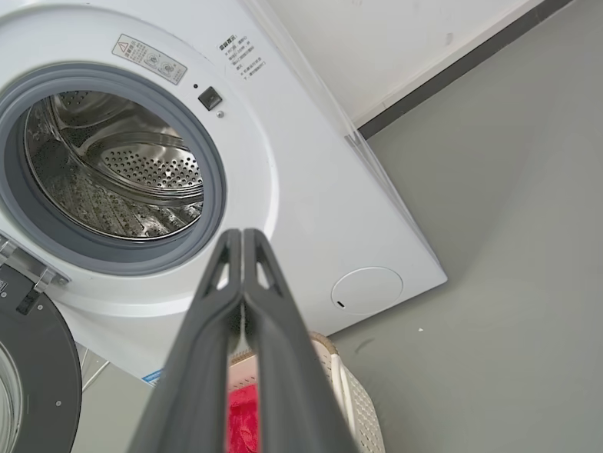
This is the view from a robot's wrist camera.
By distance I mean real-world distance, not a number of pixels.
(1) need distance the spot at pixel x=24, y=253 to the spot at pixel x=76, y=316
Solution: About 148 mm.
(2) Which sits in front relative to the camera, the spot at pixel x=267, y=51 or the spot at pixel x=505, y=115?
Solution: The spot at pixel x=267, y=51.
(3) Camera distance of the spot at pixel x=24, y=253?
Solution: About 550 mm.
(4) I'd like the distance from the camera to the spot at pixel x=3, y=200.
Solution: About 494 mm.
